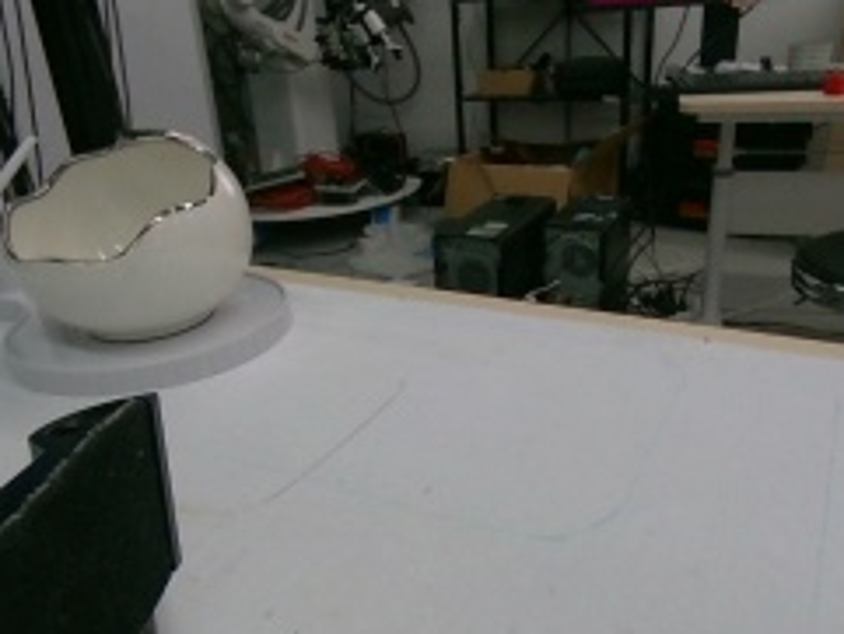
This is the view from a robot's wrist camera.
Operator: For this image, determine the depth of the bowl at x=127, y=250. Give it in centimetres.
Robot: About 38.9 cm
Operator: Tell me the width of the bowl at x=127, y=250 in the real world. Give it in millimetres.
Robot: About 126 mm
